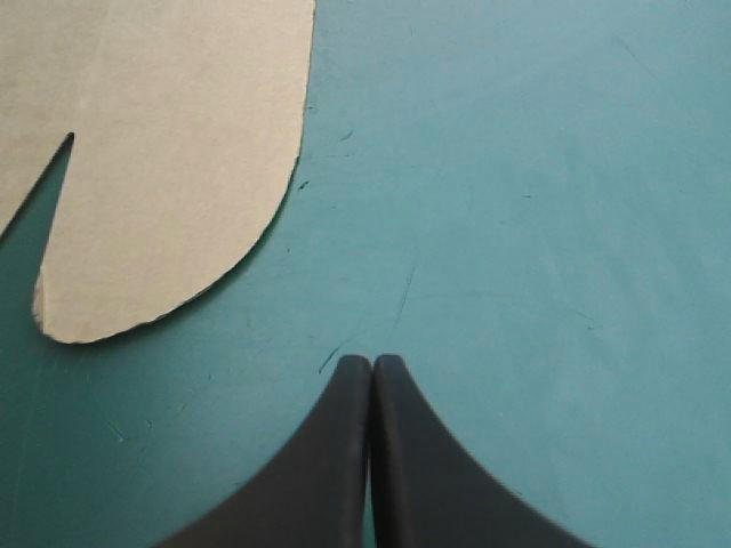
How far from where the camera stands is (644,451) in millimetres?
215

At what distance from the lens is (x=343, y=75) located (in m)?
0.274

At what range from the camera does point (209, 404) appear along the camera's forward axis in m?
0.209

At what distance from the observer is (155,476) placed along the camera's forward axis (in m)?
0.199

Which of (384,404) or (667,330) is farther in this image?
(667,330)

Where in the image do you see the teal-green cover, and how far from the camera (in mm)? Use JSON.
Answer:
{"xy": [548, 206], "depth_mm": 256}

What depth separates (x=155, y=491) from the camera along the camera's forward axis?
197mm

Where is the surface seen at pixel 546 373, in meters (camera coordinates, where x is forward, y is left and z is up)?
(0.225, -0.072, -0.050)

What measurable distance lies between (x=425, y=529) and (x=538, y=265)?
19.6 cm

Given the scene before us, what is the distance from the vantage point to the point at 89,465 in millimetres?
198

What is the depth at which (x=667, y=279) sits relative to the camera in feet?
0.811

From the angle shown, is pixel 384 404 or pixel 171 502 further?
pixel 171 502

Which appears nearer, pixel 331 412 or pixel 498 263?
pixel 331 412

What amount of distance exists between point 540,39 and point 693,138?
90mm

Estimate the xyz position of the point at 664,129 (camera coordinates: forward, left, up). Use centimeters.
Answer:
(27.8, -14.7, 5.8)

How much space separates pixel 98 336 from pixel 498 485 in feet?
0.593

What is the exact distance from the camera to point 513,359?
226 millimetres

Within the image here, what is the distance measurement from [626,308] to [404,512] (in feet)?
0.667
